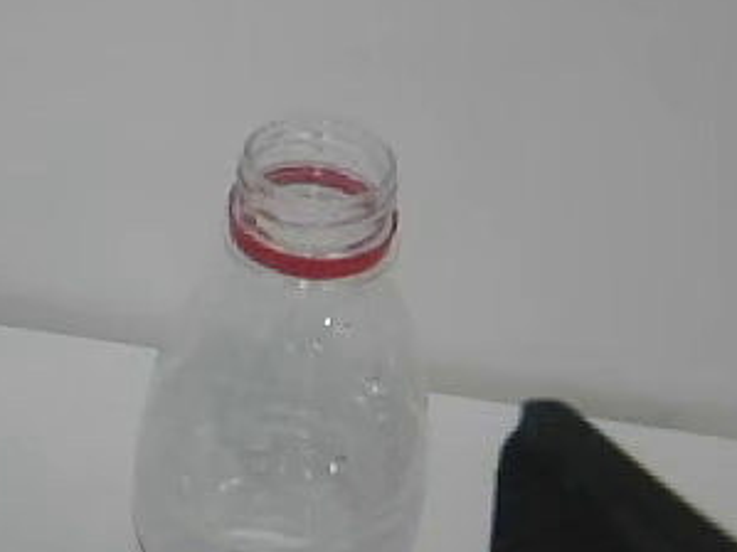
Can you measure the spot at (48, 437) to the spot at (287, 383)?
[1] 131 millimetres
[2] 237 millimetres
[2]
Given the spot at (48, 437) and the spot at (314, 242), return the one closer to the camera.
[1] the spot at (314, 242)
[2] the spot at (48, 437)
[1]
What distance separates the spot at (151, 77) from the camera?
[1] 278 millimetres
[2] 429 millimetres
[2]
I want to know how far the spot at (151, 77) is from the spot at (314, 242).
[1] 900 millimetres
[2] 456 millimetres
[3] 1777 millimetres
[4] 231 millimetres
[4]
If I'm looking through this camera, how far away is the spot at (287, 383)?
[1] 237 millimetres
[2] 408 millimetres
[1]
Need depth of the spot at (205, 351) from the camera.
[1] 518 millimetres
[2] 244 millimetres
[2]
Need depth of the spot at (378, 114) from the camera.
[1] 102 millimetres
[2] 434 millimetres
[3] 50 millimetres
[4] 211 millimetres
[2]
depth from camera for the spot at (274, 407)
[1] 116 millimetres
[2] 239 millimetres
[2]
